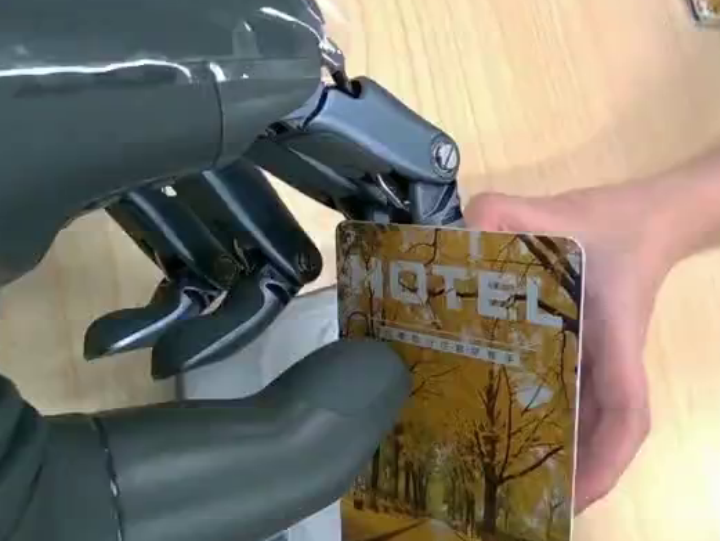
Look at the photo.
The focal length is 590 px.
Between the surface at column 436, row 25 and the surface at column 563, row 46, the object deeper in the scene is the surface at column 563, row 46.
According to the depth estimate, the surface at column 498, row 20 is 29.4 cm from the camera.
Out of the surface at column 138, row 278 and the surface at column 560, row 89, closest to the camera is the surface at column 138, row 278.
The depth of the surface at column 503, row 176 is 27.4 cm.
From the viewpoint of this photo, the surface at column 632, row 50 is 35.1 cm away.
